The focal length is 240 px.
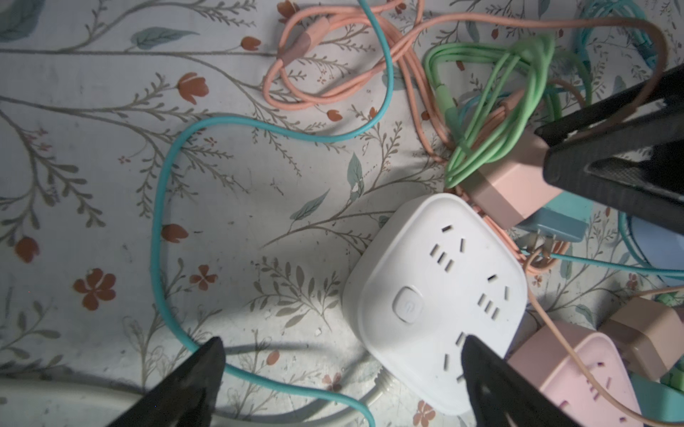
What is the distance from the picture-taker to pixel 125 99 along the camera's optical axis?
123 mm

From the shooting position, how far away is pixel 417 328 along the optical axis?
12.9 centimetres

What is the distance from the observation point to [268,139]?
0.465 ft

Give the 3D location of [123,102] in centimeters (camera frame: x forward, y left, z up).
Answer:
(12.2, 11.2, 5.2)

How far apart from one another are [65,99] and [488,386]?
21.2 cm

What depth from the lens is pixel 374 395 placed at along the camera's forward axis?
15.0 cm

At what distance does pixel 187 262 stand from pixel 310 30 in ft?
0.44

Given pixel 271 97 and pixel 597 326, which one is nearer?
pixel 271 97

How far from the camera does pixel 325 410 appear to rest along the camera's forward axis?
0.461 feet

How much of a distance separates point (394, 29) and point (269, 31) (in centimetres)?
8.6

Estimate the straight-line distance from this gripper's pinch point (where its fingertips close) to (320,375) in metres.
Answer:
0.06

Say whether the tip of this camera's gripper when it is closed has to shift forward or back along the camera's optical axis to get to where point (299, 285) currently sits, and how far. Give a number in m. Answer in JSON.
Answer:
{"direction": "forward", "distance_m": 0.047}

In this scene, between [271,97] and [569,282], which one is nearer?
[271,97]

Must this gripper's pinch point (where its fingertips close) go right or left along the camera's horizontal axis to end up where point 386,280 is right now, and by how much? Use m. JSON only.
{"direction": "right", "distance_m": 0.024}

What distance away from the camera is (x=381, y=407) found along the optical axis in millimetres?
151

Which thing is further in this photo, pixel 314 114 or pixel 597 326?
pixel 597 326

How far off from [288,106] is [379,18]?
91 mm

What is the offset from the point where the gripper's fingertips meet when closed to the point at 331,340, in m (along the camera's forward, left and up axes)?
(0.050, 0.006, -0.021)

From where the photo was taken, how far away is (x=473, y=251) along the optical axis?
0.14 meters

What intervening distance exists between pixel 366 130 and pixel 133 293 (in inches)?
6.06

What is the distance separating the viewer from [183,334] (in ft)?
0.40

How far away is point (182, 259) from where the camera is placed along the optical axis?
0.410ft

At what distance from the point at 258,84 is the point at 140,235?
0.10m

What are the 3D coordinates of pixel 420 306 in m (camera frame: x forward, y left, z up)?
(0.130, -0.042, -0.048)

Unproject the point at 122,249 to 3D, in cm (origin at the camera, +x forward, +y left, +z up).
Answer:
(11.8, 10.8, -1.7)
